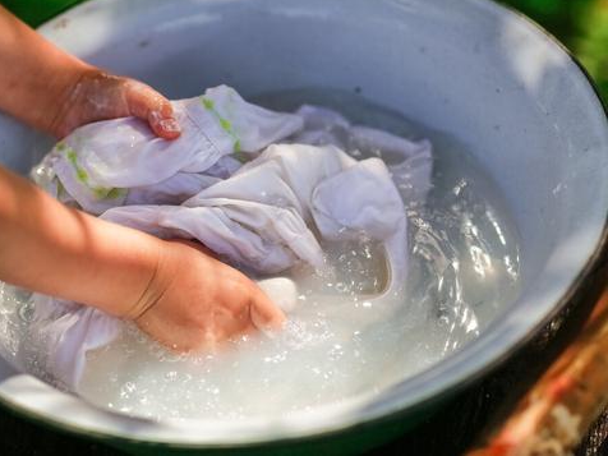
Q1. Before I go further, how long is the crumpled cloth? (in centimeters) Digits only.
A1. 27.0

